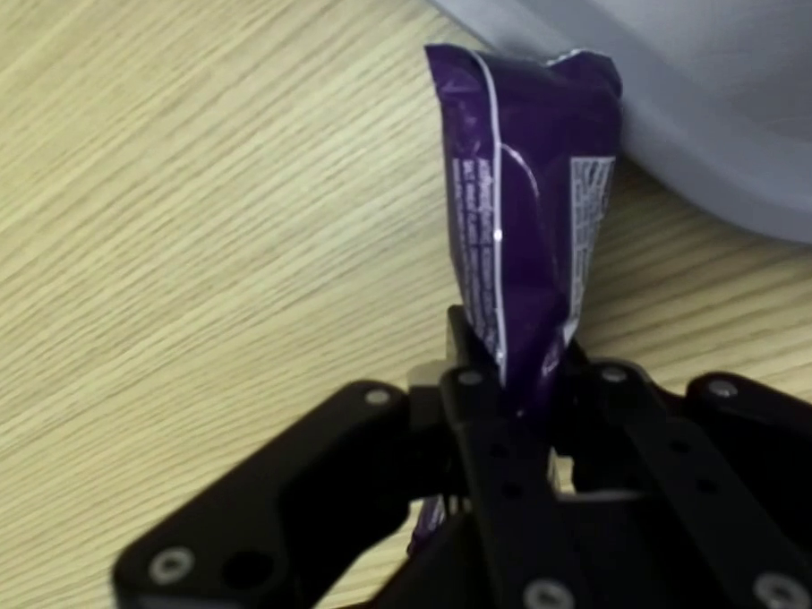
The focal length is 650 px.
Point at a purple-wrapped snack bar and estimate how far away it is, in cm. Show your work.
Pixel: (536, 196)
Endpoints: (448, 235), (603, 216)
Span in the image = sqrt((603 - 448)^2 + (235 - 216)^2) = 156 px
Actual span ≈ 3.1 cm
Depth = focal length * actual span / span in the image = 650 * 3.1 / 156 = 12.9 cm
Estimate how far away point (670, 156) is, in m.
0.150
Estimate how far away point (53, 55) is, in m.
0.205
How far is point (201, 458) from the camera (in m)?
0.263
